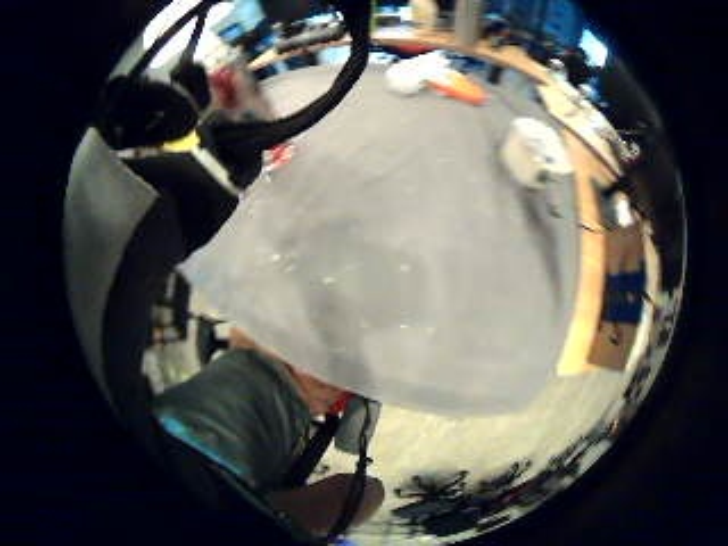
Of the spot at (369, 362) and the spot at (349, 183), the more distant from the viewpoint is the spot at (349, 183).
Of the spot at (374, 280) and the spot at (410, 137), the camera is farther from the spot at (410, 137).
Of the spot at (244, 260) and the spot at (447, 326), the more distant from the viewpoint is the spot at (244, 260).
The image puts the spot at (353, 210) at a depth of 324 mm.
